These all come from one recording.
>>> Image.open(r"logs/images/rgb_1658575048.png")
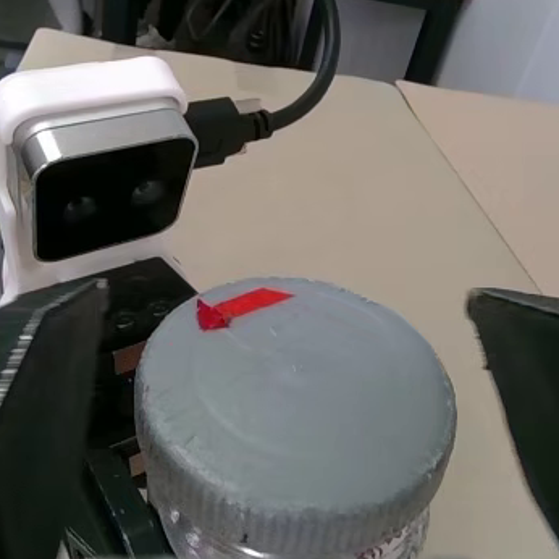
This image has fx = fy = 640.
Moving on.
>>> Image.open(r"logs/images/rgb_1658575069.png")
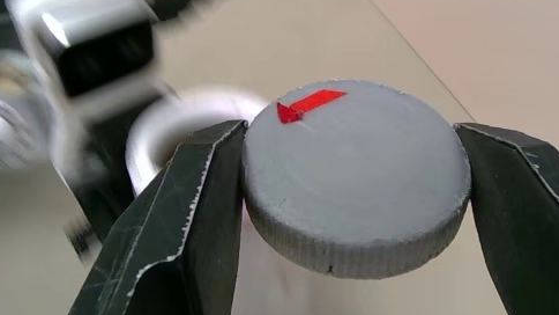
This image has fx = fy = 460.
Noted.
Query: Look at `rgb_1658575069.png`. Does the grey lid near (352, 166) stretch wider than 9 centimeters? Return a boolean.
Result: false
